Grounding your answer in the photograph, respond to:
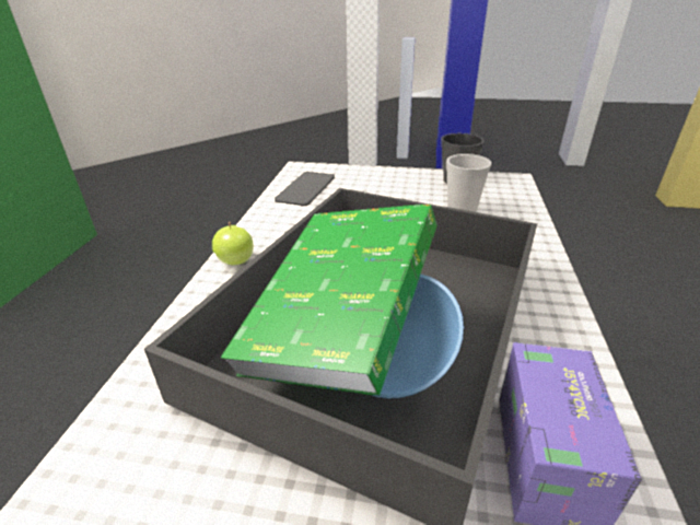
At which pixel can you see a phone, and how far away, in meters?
(304, 188), 0.859 meters

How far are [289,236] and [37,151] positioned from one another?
6.201ft

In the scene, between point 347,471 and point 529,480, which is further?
point 347,471

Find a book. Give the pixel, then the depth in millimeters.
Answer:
(337, 301), 406 millimeters

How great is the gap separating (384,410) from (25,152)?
2081 mm

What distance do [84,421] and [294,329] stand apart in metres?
0.228

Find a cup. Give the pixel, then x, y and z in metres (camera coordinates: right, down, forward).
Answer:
[466, 181], at (0.191, -0.134, 0.713)

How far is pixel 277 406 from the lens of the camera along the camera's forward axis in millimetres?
345

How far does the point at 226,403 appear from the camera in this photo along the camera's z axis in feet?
1.244

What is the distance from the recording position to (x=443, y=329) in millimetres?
425

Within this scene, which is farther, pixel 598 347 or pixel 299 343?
pixel 598 347

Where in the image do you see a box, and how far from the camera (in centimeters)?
[563, 440], 31.0 centimeters

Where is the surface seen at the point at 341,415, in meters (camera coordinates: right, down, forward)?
(-0.008, 0.147, 0.420)

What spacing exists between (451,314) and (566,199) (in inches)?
97.84

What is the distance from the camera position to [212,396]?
0.385m

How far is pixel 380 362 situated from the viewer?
350 mm

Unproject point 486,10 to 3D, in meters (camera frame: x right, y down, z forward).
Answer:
(0.768, -1.421, 2.449)

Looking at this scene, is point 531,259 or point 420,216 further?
point 531,259

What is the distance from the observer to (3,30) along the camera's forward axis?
1698 millimetres

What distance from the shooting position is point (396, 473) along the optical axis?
319 millimetres

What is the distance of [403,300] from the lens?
39.7 cm
